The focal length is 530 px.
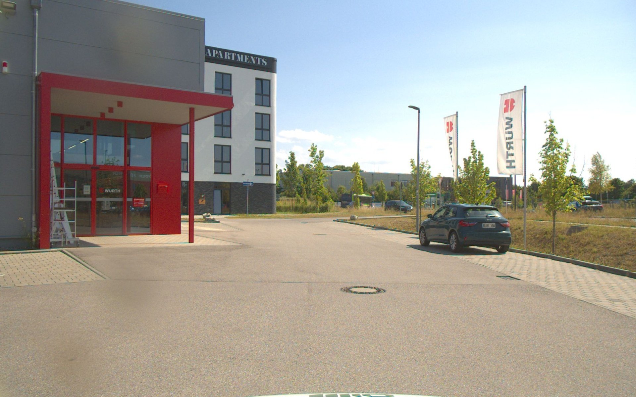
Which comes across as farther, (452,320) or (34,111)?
(34,111)

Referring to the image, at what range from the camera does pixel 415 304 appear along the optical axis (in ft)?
25.6

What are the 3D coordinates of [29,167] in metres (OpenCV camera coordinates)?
(-7.73, -0.71, 14.07)

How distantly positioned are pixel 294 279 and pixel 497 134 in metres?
19.4

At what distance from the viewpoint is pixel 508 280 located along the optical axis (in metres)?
10.3

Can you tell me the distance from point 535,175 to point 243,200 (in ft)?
105

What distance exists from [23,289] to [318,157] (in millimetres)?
47494

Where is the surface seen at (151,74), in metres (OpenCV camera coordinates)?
(-5.12, -3.43, 15.92)

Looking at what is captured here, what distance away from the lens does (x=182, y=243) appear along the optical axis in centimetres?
1616

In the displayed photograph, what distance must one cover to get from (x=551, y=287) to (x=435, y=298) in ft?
8.51

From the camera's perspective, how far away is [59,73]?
13675 millimetres

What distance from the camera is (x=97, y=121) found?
18.8 meters

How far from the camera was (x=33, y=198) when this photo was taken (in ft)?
46.2

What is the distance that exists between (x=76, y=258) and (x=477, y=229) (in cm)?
1067

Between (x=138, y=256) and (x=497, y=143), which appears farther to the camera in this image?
(x=497, y=143)

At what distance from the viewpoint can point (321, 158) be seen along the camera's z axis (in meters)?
55.6

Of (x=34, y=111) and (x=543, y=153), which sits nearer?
(x=34, y=111)

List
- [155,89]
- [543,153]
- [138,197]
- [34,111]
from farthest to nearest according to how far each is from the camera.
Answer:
[543,153]
[138,197]
[155,89]
[34,111]

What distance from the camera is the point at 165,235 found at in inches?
775

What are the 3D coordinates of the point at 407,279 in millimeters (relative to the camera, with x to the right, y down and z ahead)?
(1584, 1518, 10076)

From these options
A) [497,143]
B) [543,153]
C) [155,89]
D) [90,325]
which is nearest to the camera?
[90,325]

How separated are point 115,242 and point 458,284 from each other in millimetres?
11191

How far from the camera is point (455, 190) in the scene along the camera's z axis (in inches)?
1151
